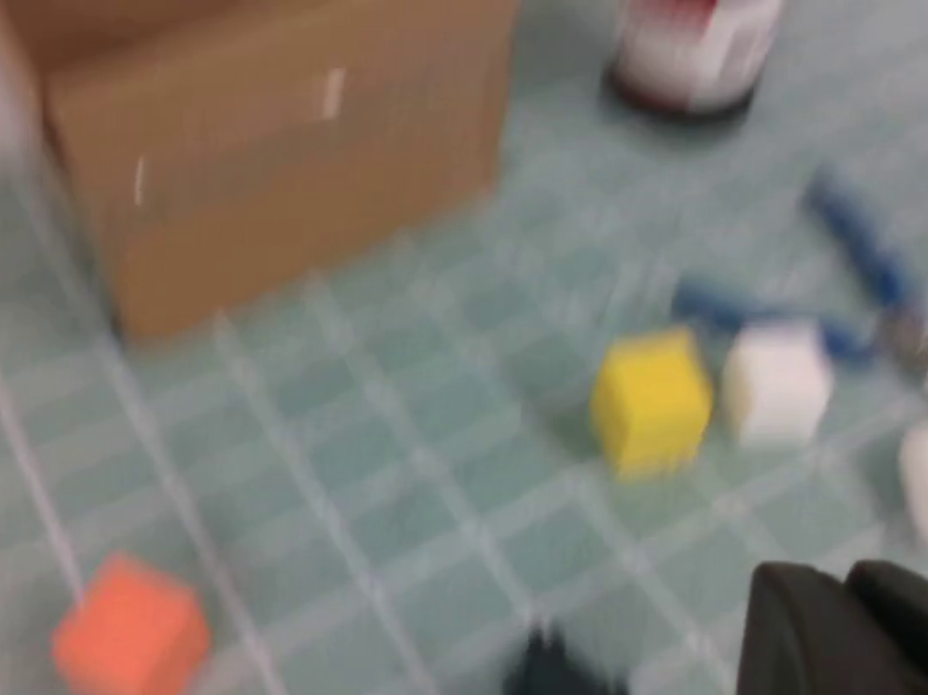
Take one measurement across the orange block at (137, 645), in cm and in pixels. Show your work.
Real size ≈ 4.8 cm
Endpoints: (73, 609), (191, 675)
Size in pixels = √((191 − 73)² + (675 − 609)²) = 135 px
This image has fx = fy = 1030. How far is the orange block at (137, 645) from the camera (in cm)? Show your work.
Distance = focal length × real size / size in pixels = 1030 × 4.8 / 135 = 36.6 cm
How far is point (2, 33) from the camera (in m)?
0.390
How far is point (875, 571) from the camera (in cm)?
10.8
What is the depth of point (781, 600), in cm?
10.2
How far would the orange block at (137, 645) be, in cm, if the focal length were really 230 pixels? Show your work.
Distance = focal length × real size / size in pixels = 230 × 4.8 / 135 = 8.2 cm
